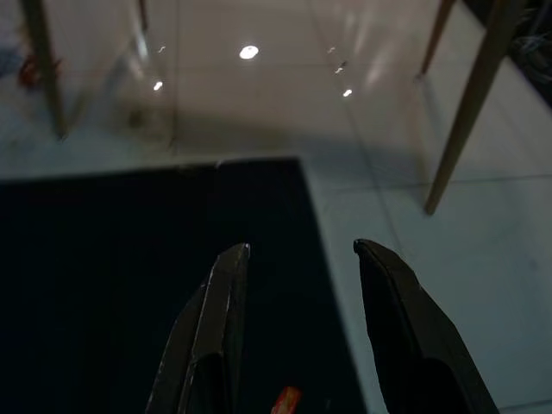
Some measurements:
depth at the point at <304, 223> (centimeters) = 88.4
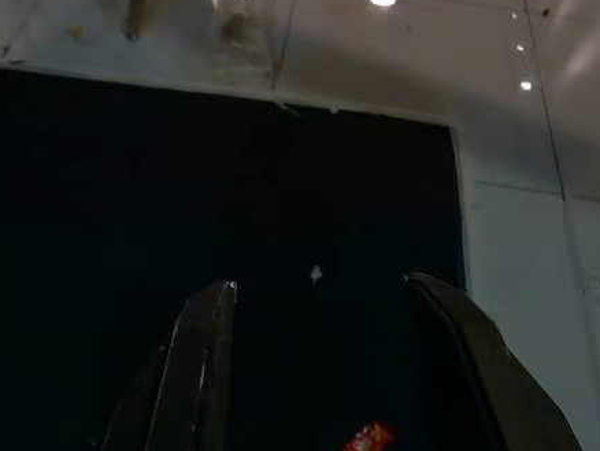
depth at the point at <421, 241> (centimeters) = 92.4
